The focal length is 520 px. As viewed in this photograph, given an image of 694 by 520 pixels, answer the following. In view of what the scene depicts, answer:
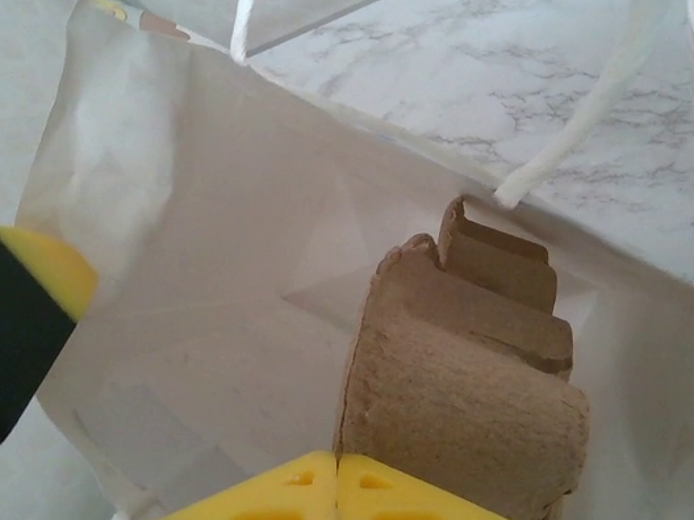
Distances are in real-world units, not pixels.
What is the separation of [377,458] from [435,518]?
25 mm

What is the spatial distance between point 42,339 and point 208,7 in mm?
669

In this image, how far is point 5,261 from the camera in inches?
5.43

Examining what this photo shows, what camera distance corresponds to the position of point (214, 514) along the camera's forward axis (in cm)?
6.7

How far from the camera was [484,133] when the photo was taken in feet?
1.575

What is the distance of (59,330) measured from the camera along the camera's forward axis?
141mm

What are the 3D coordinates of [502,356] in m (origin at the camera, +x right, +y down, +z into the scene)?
(0.032, 0.020, 0.107)

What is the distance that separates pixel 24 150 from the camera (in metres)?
0.564

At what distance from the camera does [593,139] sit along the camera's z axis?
42.4 cm

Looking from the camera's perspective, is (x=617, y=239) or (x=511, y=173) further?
(x=511, y=173)

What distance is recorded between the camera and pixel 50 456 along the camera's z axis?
0.536 meters

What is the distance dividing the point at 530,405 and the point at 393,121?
0.476 m

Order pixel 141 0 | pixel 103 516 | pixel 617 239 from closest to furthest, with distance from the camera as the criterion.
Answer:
pixel 617 239 < pixel 103 516 < pixel 141 0

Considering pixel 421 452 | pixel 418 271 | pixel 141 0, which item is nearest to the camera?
pixel 421 452

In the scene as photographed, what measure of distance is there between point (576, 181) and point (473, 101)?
0.442 ft

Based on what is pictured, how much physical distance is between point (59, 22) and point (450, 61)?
46.8 centimetres

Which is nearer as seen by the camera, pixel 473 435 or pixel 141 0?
pixel 473 435

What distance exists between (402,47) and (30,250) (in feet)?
1.676

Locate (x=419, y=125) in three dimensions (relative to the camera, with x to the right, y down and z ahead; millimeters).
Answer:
(72, -133, 523)

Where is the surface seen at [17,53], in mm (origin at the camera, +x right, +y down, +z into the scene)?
(-367, -231, 575)

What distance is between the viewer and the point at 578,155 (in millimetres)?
426

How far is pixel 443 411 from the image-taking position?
3.81 inches

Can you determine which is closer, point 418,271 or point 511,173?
point 418,271
